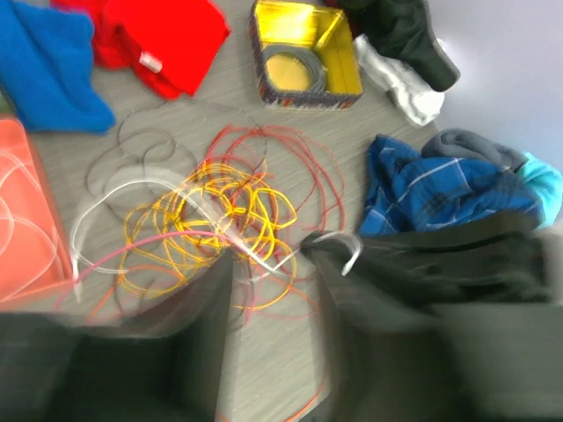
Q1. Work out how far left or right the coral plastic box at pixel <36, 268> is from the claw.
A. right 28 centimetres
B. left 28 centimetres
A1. B

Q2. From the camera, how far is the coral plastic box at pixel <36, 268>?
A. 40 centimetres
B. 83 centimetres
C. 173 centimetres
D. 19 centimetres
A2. A

